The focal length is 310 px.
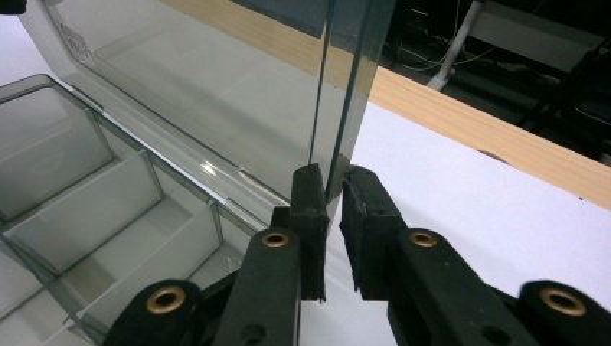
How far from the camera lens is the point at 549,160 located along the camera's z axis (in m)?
0.281

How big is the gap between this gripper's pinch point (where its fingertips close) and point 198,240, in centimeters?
7.2

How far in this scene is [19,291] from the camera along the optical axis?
5.43 inches

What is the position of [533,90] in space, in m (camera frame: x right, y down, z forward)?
(1.181, -0.425, 1.601)

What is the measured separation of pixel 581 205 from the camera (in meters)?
0.215

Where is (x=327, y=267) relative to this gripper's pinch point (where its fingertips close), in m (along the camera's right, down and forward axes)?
(0.004, 0.045, 0.058)

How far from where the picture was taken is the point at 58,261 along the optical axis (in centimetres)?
14.6

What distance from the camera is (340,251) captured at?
0.177 m

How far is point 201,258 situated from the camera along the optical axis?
158mm

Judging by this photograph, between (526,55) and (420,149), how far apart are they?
1.387 m

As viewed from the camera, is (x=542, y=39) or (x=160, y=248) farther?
(x=542, y=39)

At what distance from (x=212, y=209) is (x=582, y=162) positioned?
1.080ft

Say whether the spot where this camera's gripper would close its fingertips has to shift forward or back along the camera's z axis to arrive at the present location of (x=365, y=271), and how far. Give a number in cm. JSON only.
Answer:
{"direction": "back", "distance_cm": 3.3}

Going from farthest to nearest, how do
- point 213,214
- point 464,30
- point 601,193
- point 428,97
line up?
point 464,30
point 428,97
point 601,193
point 213,214

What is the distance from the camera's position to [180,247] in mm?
137

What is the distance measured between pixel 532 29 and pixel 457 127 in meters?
1.260

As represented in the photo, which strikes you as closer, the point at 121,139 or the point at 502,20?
the point at 121,139

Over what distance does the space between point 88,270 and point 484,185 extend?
24.8 centimetres

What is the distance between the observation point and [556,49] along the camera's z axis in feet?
3.881

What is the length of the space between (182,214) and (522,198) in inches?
8.85

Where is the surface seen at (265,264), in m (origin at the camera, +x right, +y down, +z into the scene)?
(-0.008, 0.018, 0.061)

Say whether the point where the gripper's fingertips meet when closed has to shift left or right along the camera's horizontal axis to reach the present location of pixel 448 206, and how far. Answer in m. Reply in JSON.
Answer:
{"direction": "right", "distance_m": 0.086}

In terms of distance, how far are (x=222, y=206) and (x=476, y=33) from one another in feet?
5.082

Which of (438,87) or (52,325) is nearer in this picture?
(52,325)

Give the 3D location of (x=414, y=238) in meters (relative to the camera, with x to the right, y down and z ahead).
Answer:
(0.025, 0.015, 0.070)

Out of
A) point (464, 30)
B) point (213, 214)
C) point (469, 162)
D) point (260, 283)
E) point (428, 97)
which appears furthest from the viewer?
point (464, 30)

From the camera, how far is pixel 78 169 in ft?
0.604
